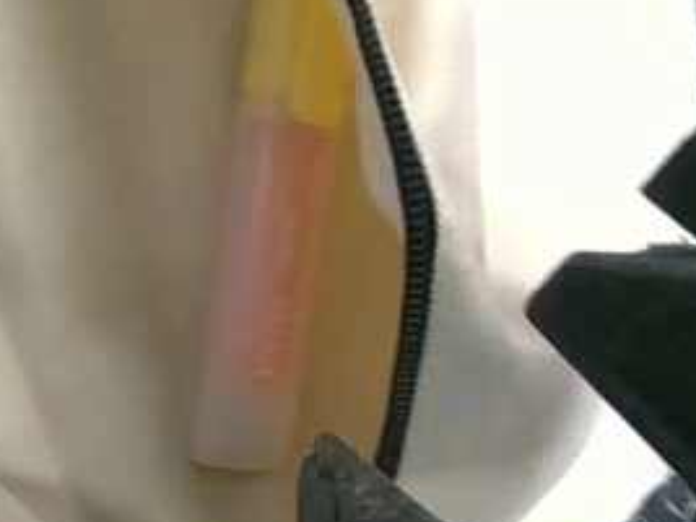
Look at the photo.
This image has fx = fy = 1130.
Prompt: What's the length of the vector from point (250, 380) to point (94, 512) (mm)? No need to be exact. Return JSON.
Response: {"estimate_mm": 40}

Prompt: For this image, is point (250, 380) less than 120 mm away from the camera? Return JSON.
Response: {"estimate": false}

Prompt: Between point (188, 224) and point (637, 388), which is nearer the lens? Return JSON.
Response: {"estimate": "point (637, 388)"}

